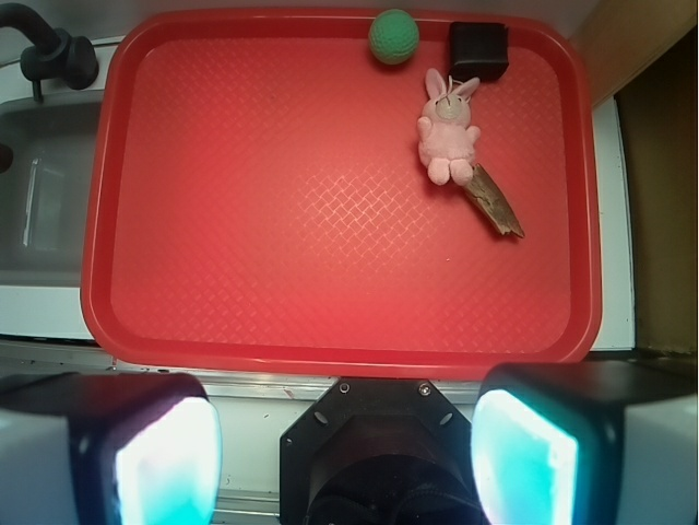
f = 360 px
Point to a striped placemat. No striped placemat in this image.
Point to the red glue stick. Red glue stick not found.
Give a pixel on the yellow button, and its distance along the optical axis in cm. Can't see any yellow button.
Less than 10 cm between the lens and the red tray near <252, 241>? Reply YES or NO. NO.
What's the range from the camera to the point at <403, 190>? Roughly 29.3 cm.
So how far away from us is the green ball in this picture? Roughly 27.6 cm.
Where in the image do you see the small black block, and how far from the camera (in cm)? <480, 49>, 28.0 cm
